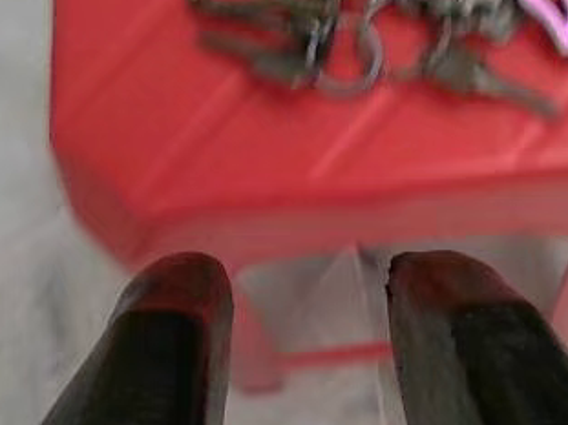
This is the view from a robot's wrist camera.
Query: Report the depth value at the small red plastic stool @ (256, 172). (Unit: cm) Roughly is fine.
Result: 28 cm
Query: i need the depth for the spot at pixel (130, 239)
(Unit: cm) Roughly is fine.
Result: 31 cm
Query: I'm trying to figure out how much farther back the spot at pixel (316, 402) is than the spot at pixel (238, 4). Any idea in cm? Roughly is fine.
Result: 39 cm
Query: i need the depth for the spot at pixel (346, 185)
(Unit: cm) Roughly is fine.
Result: 27 cm
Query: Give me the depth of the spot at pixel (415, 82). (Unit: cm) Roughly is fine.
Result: 28 cm
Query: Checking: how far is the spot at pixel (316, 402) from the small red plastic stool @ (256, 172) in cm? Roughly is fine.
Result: 45 cm
